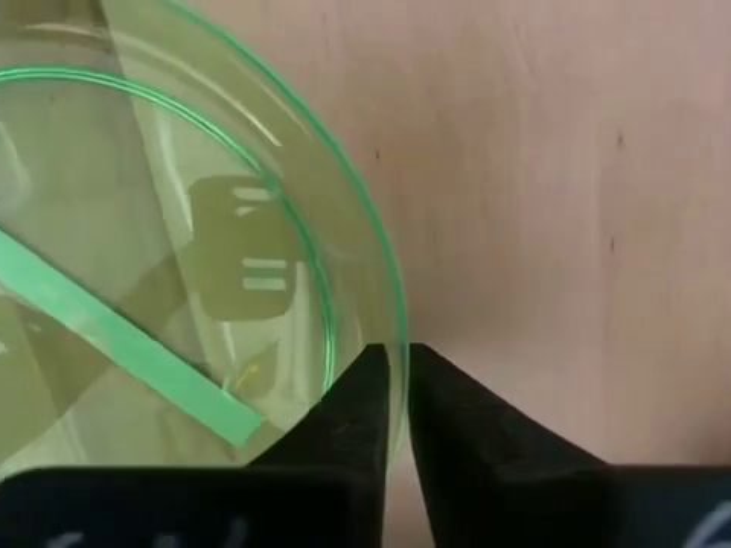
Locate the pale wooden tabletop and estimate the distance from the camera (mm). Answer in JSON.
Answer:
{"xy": [602, 198], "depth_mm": 99}

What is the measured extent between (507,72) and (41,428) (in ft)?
0.489

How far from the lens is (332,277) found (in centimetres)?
11.4

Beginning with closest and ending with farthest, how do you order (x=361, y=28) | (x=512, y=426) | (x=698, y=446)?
(x=512, y=426) → (x=361, y=28) → (x=698, y=446)

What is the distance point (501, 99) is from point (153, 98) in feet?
0.236

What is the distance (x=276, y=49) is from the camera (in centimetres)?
9.4

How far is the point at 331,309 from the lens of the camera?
0.381ft

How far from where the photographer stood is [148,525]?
0.036 metres

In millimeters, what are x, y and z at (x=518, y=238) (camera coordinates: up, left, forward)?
(7, -31, 102)

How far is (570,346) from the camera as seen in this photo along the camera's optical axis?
0.109 metres

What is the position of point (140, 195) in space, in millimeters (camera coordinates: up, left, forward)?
(18, 51, 111)

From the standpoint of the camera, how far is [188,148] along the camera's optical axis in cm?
10.7

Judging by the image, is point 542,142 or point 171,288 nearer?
point 542,142

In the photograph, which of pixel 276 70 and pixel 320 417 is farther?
pixel 276 70

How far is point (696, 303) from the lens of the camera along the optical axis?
0.341 ft

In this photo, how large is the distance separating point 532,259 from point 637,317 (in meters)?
0.026

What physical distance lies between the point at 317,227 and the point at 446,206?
2.9cm

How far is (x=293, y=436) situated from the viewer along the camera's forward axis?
6.5cm
